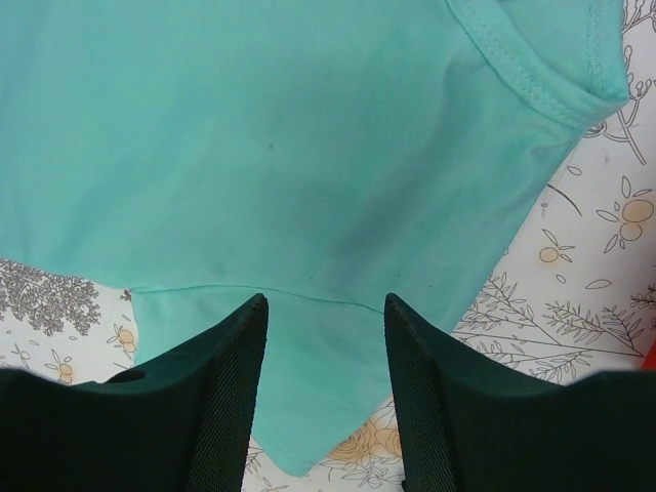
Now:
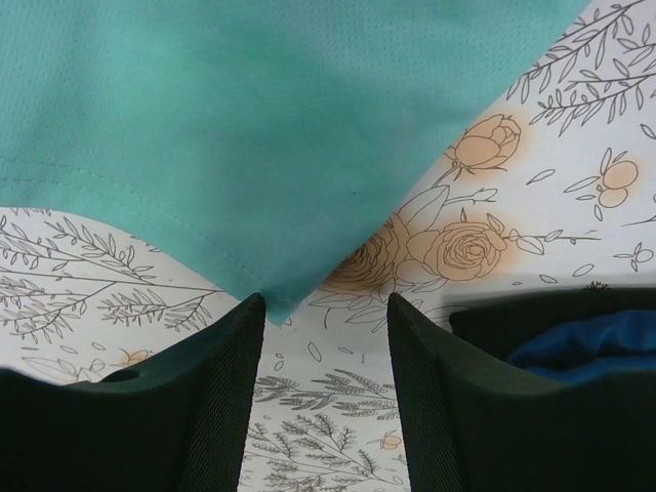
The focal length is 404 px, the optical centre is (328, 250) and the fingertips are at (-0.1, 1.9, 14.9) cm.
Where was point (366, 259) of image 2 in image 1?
[352, 441]
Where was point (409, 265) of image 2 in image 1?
[378, 447]
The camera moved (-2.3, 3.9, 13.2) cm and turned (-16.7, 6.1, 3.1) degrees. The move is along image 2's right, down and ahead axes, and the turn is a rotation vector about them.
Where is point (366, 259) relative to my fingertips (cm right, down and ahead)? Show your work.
Same point in image 1: (352, 441)
Lens distortion: small
Without the rotation = (352, 441) rotated by (16.7, -6.1, -3.1) degrees = (315, 311)
Parallax in y = 311 - 259 = 52 px
Pixels from centre = 311 - 250 = 61 px
Depth = (focal length * move down - pixels from centre * move ahead) / parallax = (404 * 3.9 - 61 * 13.2) / 52 = (1575.6 - 805.2) / 52 = 770.4 / 52 = 14.8 cm
Right of the camera = (x - centre x) * depth / focal length = (366 - 328) * 14.8 / 404 = 1.4 cm
Down from the camera = (y - centre y) * depth / focal length = (259 - 250) * 14.8 / 404 = 0.3 cm
Offset = (right, down, depth) - fingertips = (1.4, 0.3, 14.8) - (-0.1, 1.9, 14.9) = (1.5, -1.6, -0.1) cm
Between the fingers? maybe
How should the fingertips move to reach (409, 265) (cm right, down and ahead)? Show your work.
Same point in image 1: (378, 447)
Lens distortion: small
Without the rotation = (378, 447) rotated by (16.7, -6.1, -3.1) degrees = (339, 314)
Parallax in x = 339 - 409 = -70 px
Pixels from centre = 339 - 328 = 11 px
Depth = (focal length * move right - pixels from centre * move ahead) / parallax = (404 * (-2.3) - 11 * 13.2) / (-70) = (-929.2 - 145.2) / (-70) = -1074.4 / (-70) = 15.3 cm
Right of the camera = (x - centre x) * depth / focal length = (409 - 328) * 15.3 / 404 = 3.1 cm
Down from the camera = (y - centre y) * depth / focal length = (265 - 250) * 15.3 / 404 = 0.6 cm
Offset = (right, down, depth) - fingertips = (3.1, 0.6, 15.3) - (-0.1, 1.9, 14.9) = (3.2, -1.3, 0.4) cm
Between the fingers? maybe
